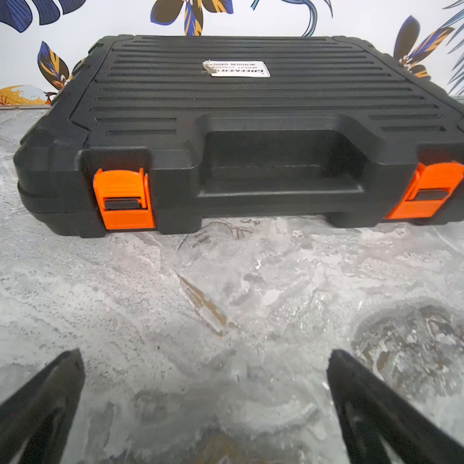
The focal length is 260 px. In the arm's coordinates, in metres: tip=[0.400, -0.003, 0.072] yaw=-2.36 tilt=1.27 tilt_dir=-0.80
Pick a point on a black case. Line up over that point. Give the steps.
Black case: at (314, 139)
Going straight down, the gripper lands at: (201, 410)
Offset right in the image ≈ 0.086 m
Offset up in the image ≈ 0.154 m
Image right, in the arm's axes = (cos(yaw), sin(yaw)) = (cos(-2.36), sin(-2.36)) = (-0.710, -0.704)
Image up, in the arm's axes = (-sin(yaw), cos(yaw)) = (0.704, -0.710)
Move = offset right · image right + offset up · image up = 0.086 · (-0.710, -0.704) + 0.154 · (0.704, -0.710) = (0.047, -0.170) m
New position = tip + move = (0.400, -0.003) + (0.047, -0.170) = (0.447, -0.173) m
Length of the move = √(0.047² + (-0.170)²) = 0.176 m
Lined up already (within 0.02 m)? 0.176 ≥ 0.02, so no
